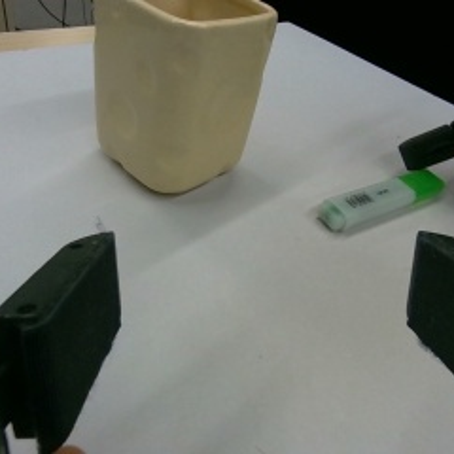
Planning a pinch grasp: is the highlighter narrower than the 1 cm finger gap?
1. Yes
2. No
2
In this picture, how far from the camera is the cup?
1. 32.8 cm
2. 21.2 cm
2
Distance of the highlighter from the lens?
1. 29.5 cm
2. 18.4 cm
1
